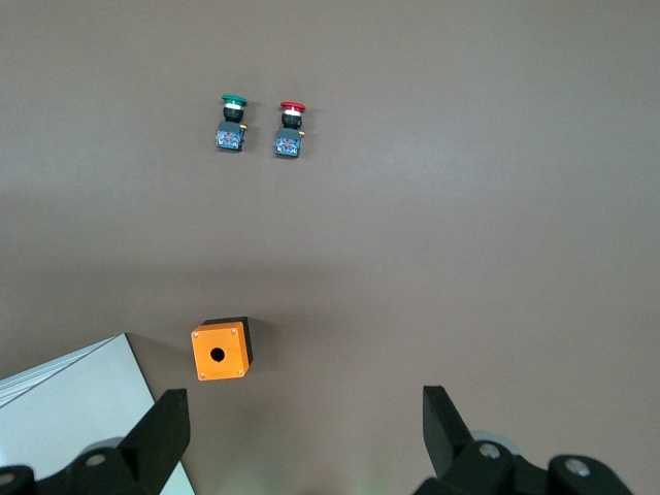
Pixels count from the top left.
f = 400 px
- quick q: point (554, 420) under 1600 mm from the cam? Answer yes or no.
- Yes
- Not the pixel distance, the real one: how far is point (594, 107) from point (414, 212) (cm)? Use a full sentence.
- The distance of point (594, 107) from point (414, 212) is about 31.2 cm.
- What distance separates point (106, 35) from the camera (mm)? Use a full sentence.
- From the lens, point (106, 35) is about 612 mm away.
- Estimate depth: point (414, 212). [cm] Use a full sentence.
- From where the picture was taken, point (414, 212) is about 62.8 cm away.
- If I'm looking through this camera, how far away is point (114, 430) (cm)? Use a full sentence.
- Looking through the camera, point (114, 430) is about 55.4 cm away.
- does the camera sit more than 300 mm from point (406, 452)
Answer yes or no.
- Yes
